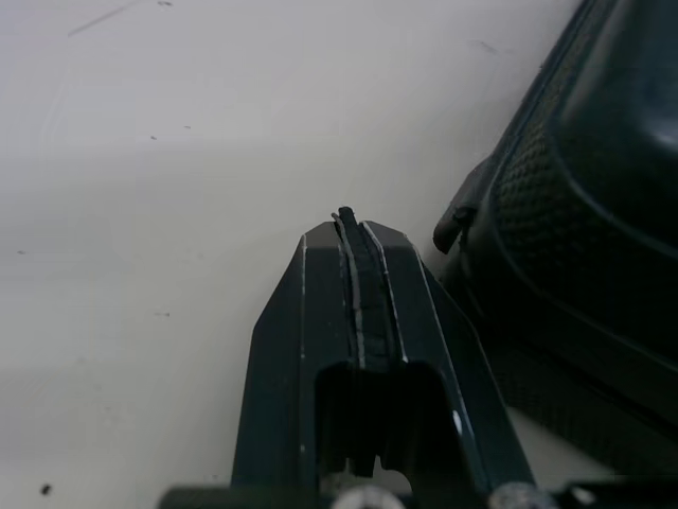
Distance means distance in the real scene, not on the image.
The distance separating pixel (x=422, y=288) and pixel (x=411, y=267) is roughly 0.4 centimetres.
Pixel (x=582, y=433) has a depth from the camera of 7.4 centimetres.
The distance of pixel (x=582, y=433) from pixel (x=456, y=262) is about 3.9 centimetres.
Pixel (x=456, y=262) lies at roughly 7.4 centimetres from the camera.
From pixel (x=370, y=232) to pixel (x=183, y=261) it is 4.7 centimetres.
Of pixel (x=183, y=261) and pixel (x=411, y=267), the one farther from the camera is pixel (x=183, y=261).
